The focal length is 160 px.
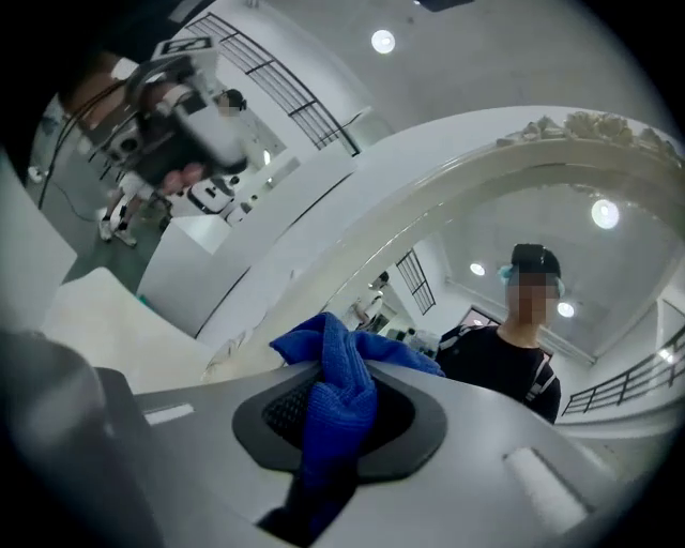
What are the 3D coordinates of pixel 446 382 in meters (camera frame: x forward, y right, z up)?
(0.063, 0.051, -0.051)

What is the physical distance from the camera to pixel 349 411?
0.06 metres

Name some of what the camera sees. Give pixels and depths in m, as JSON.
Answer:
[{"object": "fabric", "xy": [332, 395], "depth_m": 0.070}]

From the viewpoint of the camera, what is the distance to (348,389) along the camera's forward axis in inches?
2.89

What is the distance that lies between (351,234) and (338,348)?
0.15m

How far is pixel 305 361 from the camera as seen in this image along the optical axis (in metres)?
0.10

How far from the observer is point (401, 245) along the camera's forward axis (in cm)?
20.9

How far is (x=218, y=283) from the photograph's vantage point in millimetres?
951

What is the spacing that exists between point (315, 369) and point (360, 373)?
0.084 ft

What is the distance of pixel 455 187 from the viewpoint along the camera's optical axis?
0.17m

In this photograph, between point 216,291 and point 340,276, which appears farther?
point 216,291

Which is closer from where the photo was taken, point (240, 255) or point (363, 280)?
point (363, 280)

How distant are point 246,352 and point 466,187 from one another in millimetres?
362

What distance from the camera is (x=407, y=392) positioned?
6.0 cm

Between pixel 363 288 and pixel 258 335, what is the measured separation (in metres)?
0.15

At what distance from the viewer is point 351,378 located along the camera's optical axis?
78mm

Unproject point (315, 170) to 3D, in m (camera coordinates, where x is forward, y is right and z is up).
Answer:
(0.951, -0.175, 0.710)

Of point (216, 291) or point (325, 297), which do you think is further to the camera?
point (216, 291)
